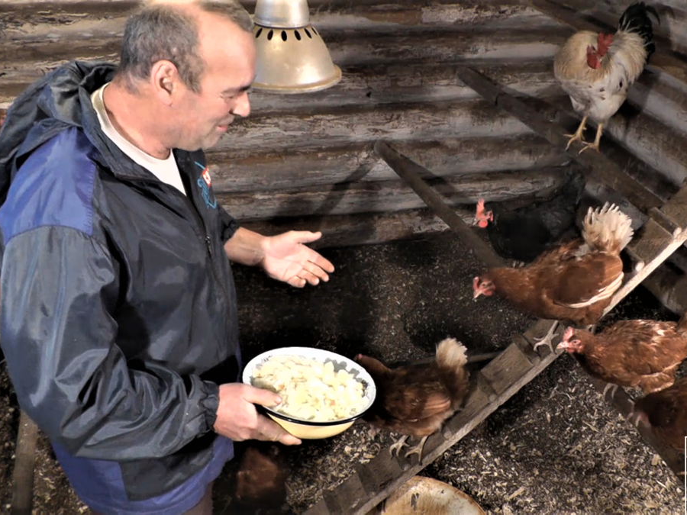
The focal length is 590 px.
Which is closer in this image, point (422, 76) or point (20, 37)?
point (20, 37)

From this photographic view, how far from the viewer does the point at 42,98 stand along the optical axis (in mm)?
1692

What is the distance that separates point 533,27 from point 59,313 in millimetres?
4487

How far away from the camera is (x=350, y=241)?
526cm

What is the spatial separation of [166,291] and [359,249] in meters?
3.52

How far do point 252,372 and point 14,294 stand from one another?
102 cm

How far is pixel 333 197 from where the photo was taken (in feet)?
16.5

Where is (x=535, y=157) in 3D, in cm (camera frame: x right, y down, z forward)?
(176, -91, 535)

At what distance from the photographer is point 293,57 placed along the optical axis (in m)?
1.76

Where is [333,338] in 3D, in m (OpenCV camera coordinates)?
(-0.07, 0.59, 4.27)

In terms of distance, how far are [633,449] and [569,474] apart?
492mm

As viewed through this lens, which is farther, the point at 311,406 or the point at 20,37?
the point at 20,37

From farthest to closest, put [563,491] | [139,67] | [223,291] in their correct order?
1. [563,491]
2. [223,291]
3. [139,67]

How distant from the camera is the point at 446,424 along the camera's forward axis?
108 inches

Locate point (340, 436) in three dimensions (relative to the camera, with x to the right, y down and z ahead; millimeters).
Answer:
(-20, 1074, 3540)

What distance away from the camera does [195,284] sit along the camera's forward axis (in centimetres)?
190

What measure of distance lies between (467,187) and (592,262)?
2693mm

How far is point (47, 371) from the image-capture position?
148cm

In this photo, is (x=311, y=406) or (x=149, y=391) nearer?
(x=149, y=391)

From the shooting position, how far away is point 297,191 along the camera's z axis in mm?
4900

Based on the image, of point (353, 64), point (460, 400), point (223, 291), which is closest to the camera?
point (223, 291)

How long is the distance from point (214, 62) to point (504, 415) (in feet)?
9.65

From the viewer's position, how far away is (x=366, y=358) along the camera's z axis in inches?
115
